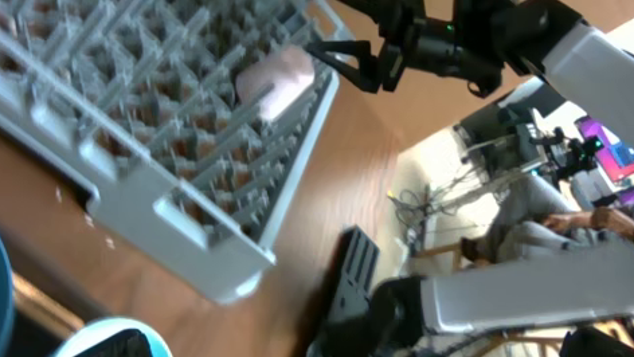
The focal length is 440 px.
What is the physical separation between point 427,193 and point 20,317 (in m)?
2.623

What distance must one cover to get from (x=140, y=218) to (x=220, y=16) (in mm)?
353

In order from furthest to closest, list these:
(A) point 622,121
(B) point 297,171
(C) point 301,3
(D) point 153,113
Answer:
(C) point 301,3 → (B) point 297,171 → (D) point 153,113 → (A) point 622,121

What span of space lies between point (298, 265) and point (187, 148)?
0.655ft

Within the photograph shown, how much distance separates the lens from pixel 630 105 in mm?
335

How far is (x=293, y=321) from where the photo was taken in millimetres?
518

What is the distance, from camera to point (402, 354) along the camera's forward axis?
0.488 meters

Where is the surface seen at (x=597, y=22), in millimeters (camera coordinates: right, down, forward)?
(481, -270, 712)

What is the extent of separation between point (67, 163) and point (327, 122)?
18.39 inches

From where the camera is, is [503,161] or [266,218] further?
[503,161]

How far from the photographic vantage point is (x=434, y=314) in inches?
16.18

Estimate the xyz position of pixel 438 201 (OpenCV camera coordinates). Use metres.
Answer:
(0.790, 0.153, 2.771)

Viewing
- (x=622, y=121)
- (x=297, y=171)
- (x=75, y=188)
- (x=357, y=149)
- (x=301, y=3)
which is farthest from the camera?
(x=357, y=149)

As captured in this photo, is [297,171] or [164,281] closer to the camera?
[164,281]

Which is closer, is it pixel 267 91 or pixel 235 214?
pixel 235 214

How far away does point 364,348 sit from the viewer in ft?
1.511

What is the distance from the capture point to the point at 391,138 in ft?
3.093

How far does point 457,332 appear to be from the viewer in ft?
1.307

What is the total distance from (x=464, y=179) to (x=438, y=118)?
215.8cm

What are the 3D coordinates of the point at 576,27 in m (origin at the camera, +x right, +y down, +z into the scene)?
(0.233, -0.136, 0.374)

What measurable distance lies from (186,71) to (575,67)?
0.421m

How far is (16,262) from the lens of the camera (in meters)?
0.343

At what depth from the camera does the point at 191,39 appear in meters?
0.567
